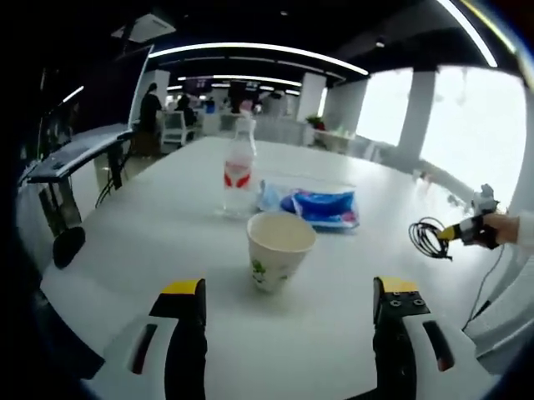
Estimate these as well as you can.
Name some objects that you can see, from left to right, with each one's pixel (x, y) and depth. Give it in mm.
white chair: [174, 132], 2198 mm
black computer monitor: [195, 87], 2558 mm
clear plastic bottle: [239, 192], 296 mm
white paper cup: [279, 242], 222 mm
green potted plant: [316, 122], 3384 mm
blue wipes package: [335, 211], 352 mm

